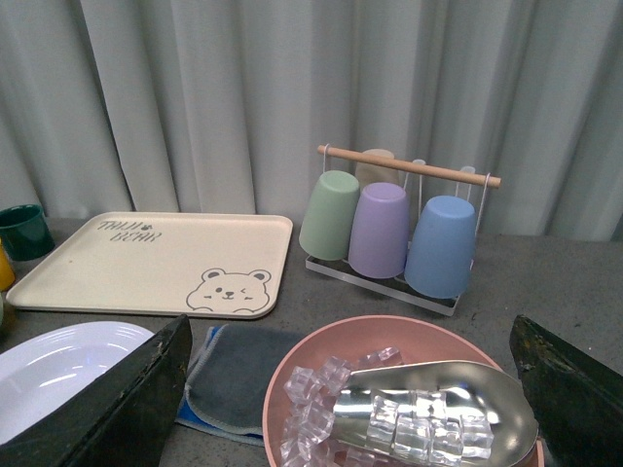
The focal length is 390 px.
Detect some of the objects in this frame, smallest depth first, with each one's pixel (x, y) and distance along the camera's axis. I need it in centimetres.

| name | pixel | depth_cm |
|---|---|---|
| clear ice cube | [446, 449] | 27.9 |
| clear ice cube | [477, 433] | 28.1 |
| clear ice cube | [413, 436] | 28.8 |
| clear ice cube | [382, 425] | 29.6 |
| clear ice cube | [316, 421] | 31.0 |
| clear ice cube | [303, 385] | 32.8 |
| clear ice cube | [336, 372] | 33.5 |
| clear ice cube | [390, 356] | 36.1 |
| pink bowl | [350, 339] | 37.3 |
| white plate | [42, 373] | 42.0 |
| blue cup | [442, 249] | 43.7 |
| purple cup | [380, 233] | 47.2 |
| green cup | [327, 223] | 51.2 |
| cup drying rack | [397, 288] | 54.2 |
| beige bear tray | [227, 266] | 61.6 |
| dark green cup | [24, 233] | 62.3 |

